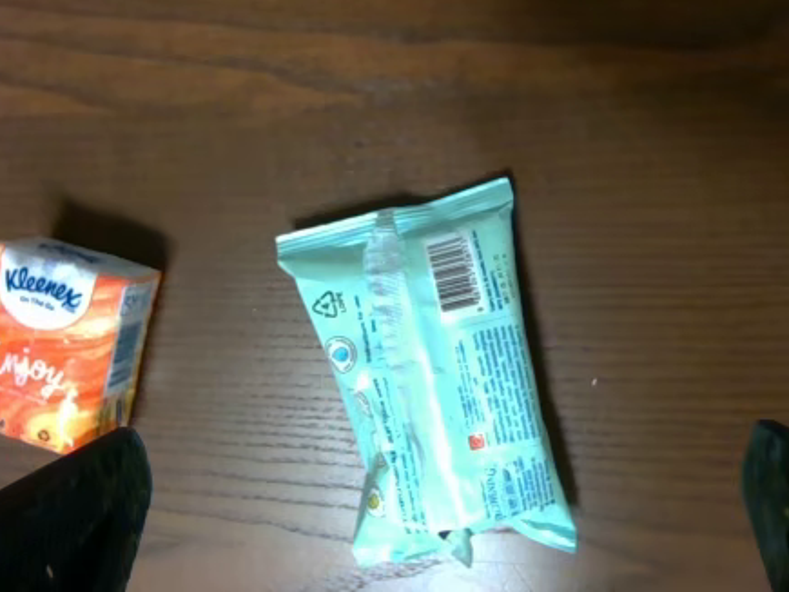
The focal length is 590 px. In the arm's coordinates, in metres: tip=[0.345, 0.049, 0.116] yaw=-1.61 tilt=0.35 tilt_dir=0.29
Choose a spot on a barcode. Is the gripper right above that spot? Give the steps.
Barcode: pixel (450, 258)
Where the gripper would land: (473, 338)
Offset right in the picture: about -0.008 m
Offset up in the picture: about 0.026 m
Picture right, in the arm's axes = (cos(yaw), sin(yaw)) = (cos(-1.61), sin(-1.61)) = (-0.039, -0.999)
Picture up, in the arm's axes = (-sin(yaw), cos(yaw)) = (0.999, -0.039)
Move = offset right * picture right + offset up * picture up = -0.008 * (-0.039, -0.999) + 0.026 * (0.999, -0.039) = (0.026, 0.007) m
Target = tip + move = (0.345, 0.049) + (0.026, 0.007) = (0.371, 0.056) m
Distance to move = sqrt(0.026^2 + 0.007^2) = 0.027 m
Lined up (within 0.02 m)? 0.027 >= 0.02, so no
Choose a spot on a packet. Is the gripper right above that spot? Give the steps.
Packet: pixel (401, 273)
Where the gripper would land: (473, 338)
Offset right in the picture: about -0.024 m
Offset up in the picture: about 0.021 m
Picture right, in the arm's axes = (cos(yaw), sin(yaw)) = (cos(-1.61), sin(-1.61)) = (-0.039, -0.999)
Picture up, in the arm's axes = (-sin(yaw), cos(yaw)) = (0.999, -0.039)
Move = offset right * picture right + offset up * picture up = -0.024 * (-0.039, -0.999) + 0.021 * (0.999, -0.039) = (0.022, 0.023) m
Target = tip + move = (0.345, 0.049) + (0.022, 0.023) = (0.367, 0.072) m
Distance to move = sqrt(0.022^2 + 0.023^2) = 0.032 m
Lined up (within 0.02 m)? 0.032 >= 0.02, so no
